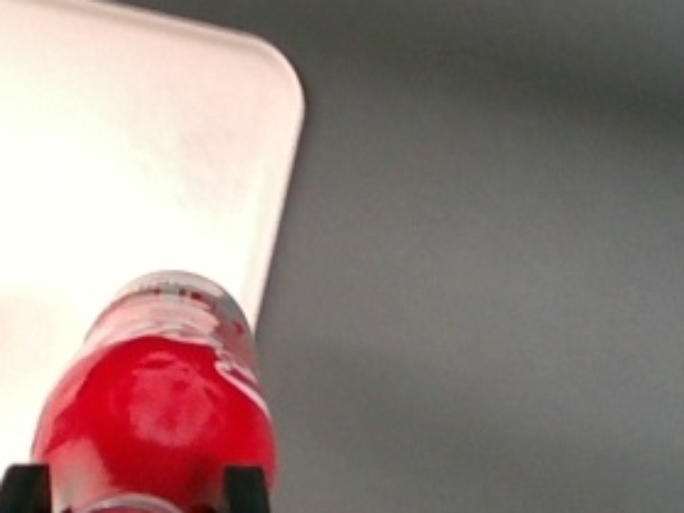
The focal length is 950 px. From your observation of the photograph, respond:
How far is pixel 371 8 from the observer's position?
49.9 cm

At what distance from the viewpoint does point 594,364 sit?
21.33 inches

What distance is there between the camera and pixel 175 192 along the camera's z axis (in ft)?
1.595

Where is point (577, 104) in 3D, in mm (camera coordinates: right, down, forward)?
(123, -82, 527)

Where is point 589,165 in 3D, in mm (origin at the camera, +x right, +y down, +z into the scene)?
(130, -49, 531)

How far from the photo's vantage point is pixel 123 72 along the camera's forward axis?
0.475 meters

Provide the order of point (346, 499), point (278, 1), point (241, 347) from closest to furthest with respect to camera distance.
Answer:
point (241, 347)
point (278, 1)
point (346, 499)

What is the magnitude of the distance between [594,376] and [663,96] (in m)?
0.155

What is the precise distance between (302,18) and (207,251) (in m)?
0.132

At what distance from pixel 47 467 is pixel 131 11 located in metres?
0.366

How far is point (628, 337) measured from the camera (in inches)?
21.42

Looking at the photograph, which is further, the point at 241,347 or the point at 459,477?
the point at 459,477

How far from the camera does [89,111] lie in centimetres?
47.4

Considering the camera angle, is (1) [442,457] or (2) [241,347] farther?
(1) [442,457]

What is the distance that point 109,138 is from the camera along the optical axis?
47.7 cm

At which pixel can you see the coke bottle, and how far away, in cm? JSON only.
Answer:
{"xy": [148, 465], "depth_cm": 15.7}

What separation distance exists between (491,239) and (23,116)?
0.256 m

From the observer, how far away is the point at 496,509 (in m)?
0.538
